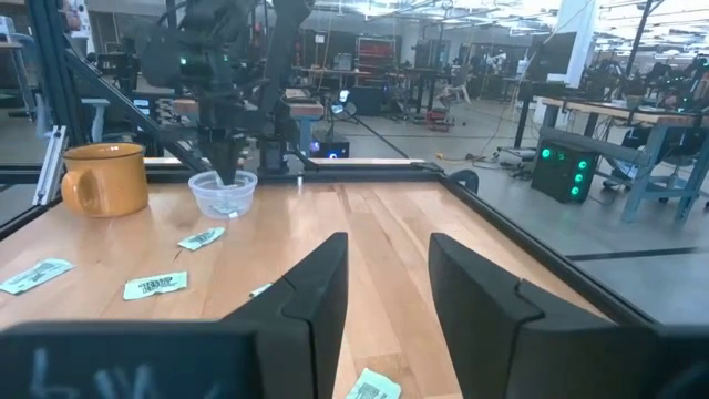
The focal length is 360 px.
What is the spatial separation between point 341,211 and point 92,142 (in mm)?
499

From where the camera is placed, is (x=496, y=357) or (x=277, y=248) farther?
(x=277, y=248)

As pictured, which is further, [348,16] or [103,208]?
[348,16]

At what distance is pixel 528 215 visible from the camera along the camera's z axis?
9.569 ft

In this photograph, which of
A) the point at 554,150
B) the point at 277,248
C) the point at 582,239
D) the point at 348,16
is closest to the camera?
the point at 277,248

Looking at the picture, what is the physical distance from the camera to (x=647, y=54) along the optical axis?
3333mm

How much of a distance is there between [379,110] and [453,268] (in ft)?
17.084

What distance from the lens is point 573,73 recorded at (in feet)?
10.845

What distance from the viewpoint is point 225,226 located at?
53.9 cm

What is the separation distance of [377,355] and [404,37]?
5087 mm

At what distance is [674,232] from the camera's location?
274.1 centimetres

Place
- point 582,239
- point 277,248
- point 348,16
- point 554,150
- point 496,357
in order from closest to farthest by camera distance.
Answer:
point 496,357 < point 277,248 < point 582,239 < point 554,150 < point 348,16

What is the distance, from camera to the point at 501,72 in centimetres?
483.4

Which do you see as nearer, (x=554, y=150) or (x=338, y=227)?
(x=338, y=227)

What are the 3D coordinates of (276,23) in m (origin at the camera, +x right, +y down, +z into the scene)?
(-0.138, -0.310, 0.637)

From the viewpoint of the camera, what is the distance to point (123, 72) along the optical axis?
1813 millimetres

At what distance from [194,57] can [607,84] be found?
3.599 meters

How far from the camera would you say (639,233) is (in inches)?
106.43

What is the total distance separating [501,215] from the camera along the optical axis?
1.993ft

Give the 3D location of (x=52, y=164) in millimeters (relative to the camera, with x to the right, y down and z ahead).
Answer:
(-514, -57, 606)

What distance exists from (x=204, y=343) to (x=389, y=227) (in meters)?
0.540

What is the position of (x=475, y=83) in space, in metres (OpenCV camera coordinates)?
(1.694, -1.584, 4.962)

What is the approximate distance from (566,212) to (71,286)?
3.372 meters
